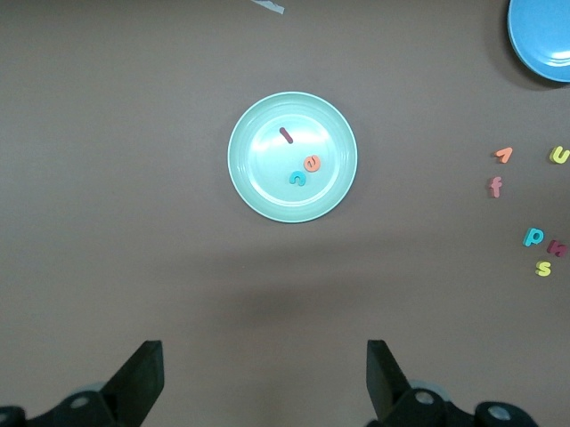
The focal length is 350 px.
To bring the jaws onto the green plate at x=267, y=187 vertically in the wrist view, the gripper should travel 76 millimetres up.
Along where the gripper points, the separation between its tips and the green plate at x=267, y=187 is 391 millimetres.
